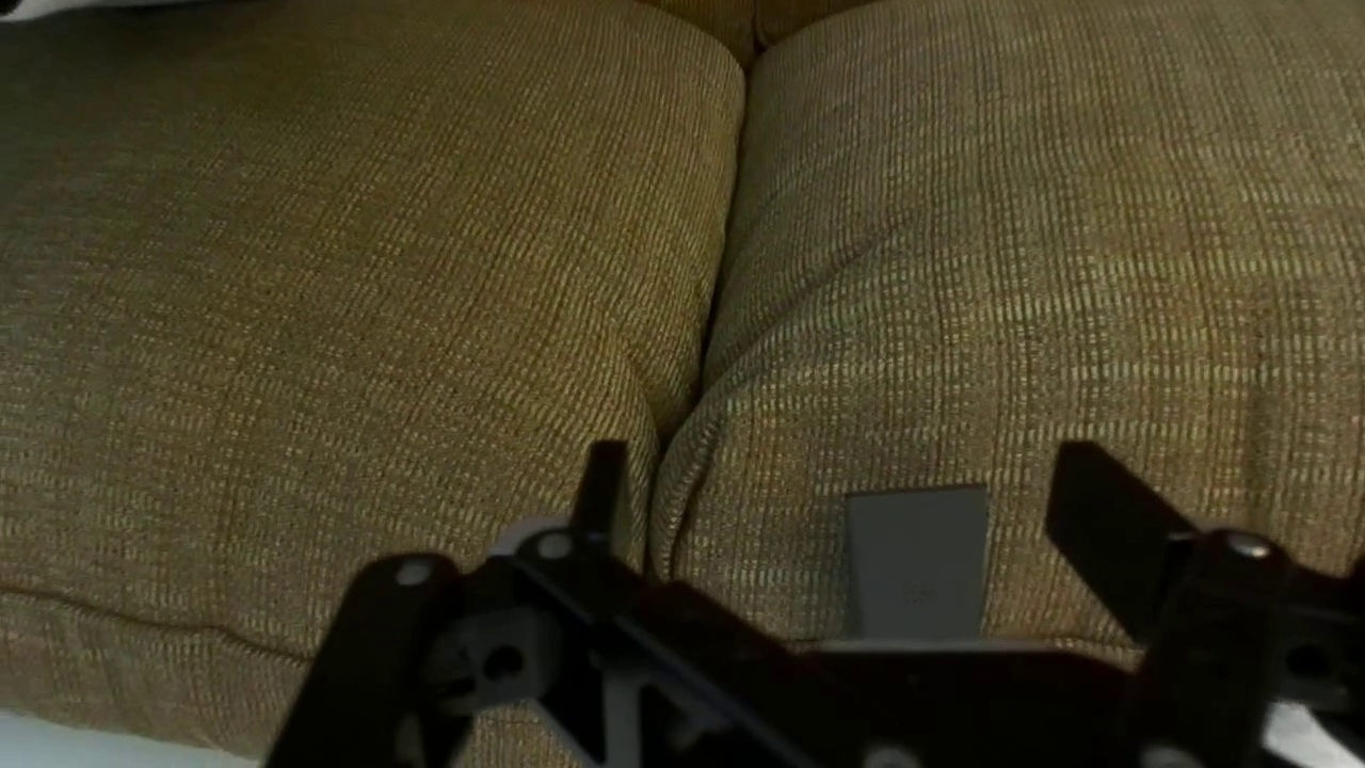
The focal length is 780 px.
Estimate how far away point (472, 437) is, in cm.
30.0
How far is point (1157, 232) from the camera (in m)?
0.31
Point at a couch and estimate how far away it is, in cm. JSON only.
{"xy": [405, 321], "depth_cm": 31.7}
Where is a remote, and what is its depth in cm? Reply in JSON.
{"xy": [920, 561], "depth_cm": 27.6}
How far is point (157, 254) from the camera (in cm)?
32.9
